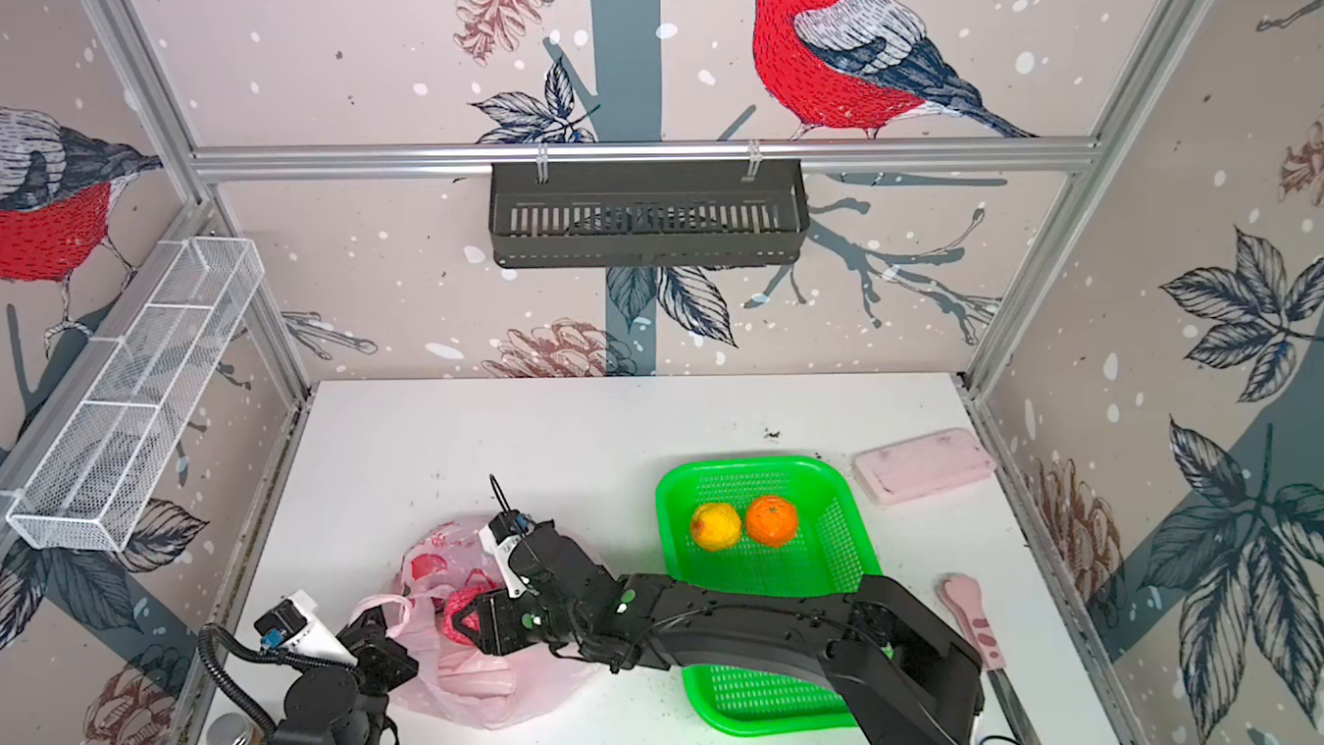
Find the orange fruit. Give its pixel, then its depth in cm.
(771, 519), 98.7 cm
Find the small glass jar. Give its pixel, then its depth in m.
(235, 733), 0.750 m
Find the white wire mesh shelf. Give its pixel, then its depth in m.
(89, 477), 0.722 m
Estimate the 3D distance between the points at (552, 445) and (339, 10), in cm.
65.8
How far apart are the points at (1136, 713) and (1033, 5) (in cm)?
88.7
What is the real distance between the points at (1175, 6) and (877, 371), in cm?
61.5
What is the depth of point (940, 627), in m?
0.534
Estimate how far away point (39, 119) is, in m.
0.739
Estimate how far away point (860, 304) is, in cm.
119.7
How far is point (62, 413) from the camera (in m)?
0.714
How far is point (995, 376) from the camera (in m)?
1.249
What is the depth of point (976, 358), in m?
1.252
